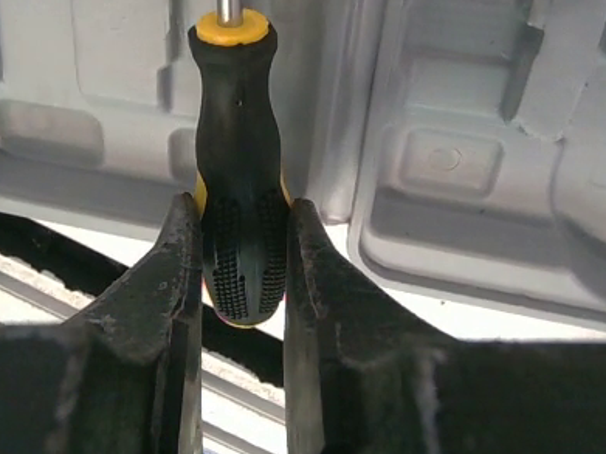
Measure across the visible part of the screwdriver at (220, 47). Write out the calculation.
Real span ≈ 1.7 cm
Endpoints: (190, 50), (275, 43)
Span in pixels = √((275 - 190)² + (50 - 43)²) = 85 px
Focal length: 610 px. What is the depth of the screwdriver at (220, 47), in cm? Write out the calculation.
Depth = focal length × real span / span in pixels = 610 × 1.7 / 85 = 12.2 cm
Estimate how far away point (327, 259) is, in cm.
10.1
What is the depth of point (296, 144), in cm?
16.3
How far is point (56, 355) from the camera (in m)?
0.033
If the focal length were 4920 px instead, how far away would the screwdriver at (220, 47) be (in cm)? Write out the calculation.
Depth = focal length × real span / span in pixels = 4920 × 1.7 / 85 = 98.4 cm
